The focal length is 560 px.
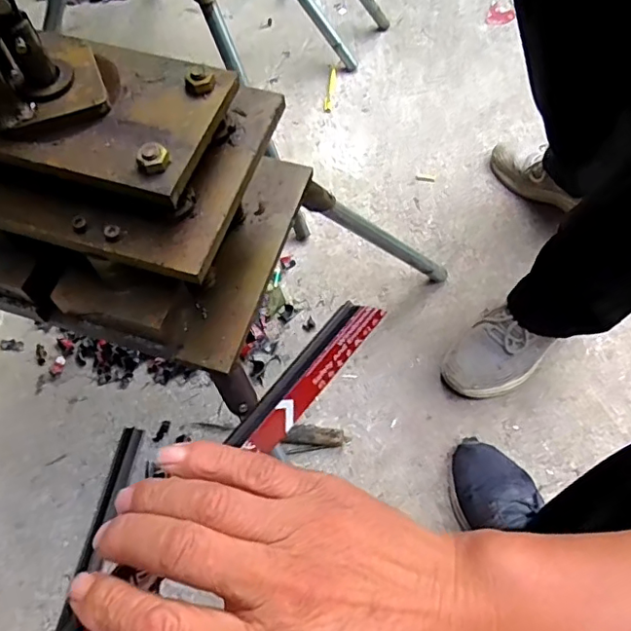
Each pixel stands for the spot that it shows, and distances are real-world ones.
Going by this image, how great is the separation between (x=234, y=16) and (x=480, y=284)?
0.913 metres

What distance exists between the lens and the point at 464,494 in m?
0.739

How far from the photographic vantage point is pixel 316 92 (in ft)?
3.873

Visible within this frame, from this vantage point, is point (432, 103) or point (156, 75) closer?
point (156, 75)

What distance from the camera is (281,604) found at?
0.688 ft

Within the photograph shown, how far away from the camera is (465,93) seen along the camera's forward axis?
115.8 cm

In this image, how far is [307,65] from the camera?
1211 mm

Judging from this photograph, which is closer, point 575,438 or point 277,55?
point 575,438

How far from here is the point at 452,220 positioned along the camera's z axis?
100.3 centimetres

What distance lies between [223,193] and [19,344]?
0.610 metres

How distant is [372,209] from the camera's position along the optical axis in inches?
40.26

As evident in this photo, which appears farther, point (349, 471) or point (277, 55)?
point (277, 55)

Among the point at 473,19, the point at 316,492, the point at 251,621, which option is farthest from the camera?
the point at 473,19

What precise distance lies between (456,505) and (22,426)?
0.653 m

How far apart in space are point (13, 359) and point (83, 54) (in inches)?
23.51

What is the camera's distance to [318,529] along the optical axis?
22.9 cm

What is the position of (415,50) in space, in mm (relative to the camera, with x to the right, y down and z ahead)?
(220, -586, 1230)

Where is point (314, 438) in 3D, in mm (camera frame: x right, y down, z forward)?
(-2, 176, 796)

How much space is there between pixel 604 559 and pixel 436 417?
600mm

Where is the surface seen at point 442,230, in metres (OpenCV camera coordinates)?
(0.227, -0.152, 0.994)

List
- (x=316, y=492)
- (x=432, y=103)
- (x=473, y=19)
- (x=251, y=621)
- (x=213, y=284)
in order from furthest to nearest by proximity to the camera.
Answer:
(x=473, y=19) → (x=432, y=103) → (x=213, y=284) → (x=316, y=492) → (x=251, y=621)

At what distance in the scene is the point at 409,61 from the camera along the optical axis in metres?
1.210

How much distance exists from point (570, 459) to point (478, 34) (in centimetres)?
94.3
